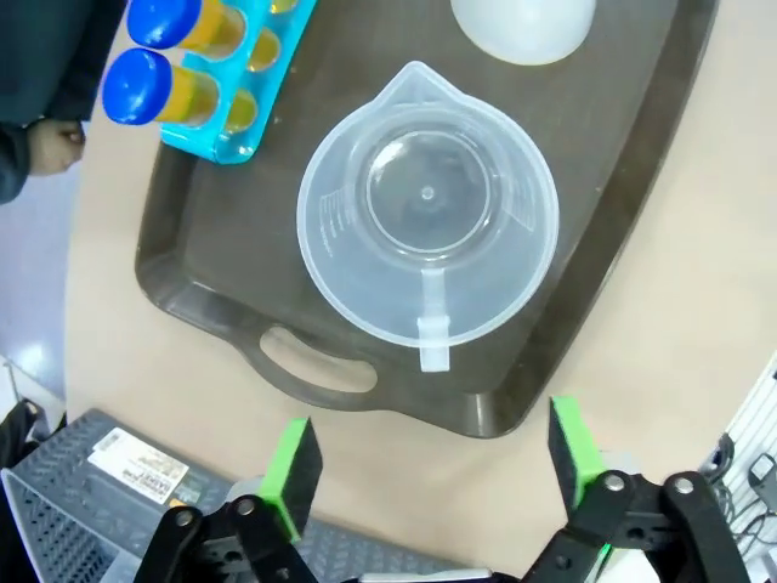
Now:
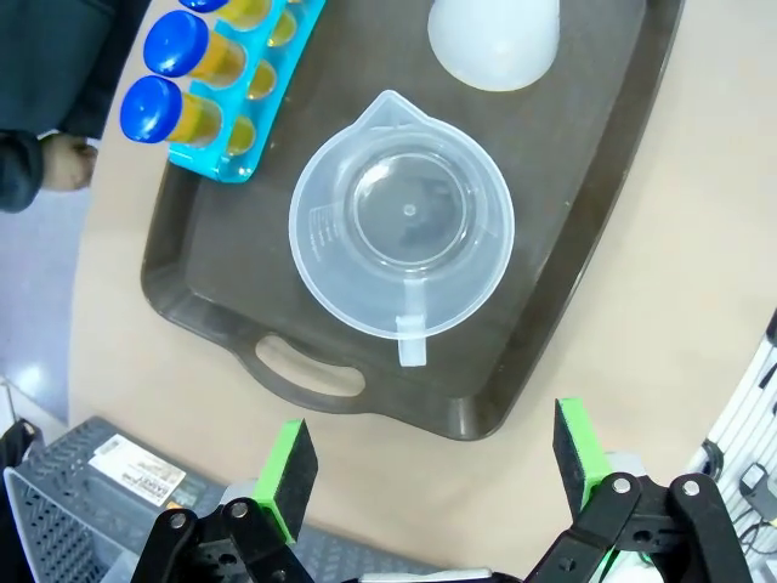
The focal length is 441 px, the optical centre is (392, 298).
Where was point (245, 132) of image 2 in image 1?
[246, 108]
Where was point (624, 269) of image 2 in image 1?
[653, 260]
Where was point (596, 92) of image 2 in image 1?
[630, 71]
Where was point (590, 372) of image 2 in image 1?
[613, 367]
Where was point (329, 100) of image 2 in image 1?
[339, 71]
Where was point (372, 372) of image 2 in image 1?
[384, 365]
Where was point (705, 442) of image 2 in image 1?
[718, 433]
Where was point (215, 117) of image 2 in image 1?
[211, 92]
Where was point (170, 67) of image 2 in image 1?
[157, 38]
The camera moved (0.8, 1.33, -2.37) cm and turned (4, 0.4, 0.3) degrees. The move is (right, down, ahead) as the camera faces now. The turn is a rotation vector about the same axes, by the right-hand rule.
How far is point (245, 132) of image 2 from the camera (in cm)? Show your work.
Match in image 1: (246, 108)
Lens distortion: too large to triangulate
Depth ≈ 24.7 cm
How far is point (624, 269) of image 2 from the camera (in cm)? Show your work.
Match in image 1: (653, 260)
Lens distortion: too large to triangulate
Depth ≈ 29.3 cm
